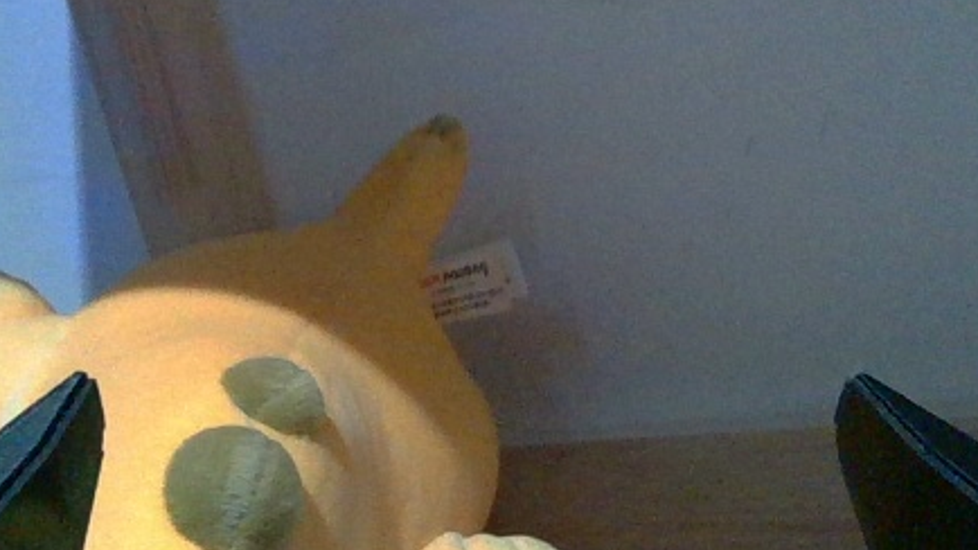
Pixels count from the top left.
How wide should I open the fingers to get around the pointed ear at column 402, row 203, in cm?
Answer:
Roughly 3.2 cm.
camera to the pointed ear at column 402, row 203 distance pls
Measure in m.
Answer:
Roughly 0.319 m.
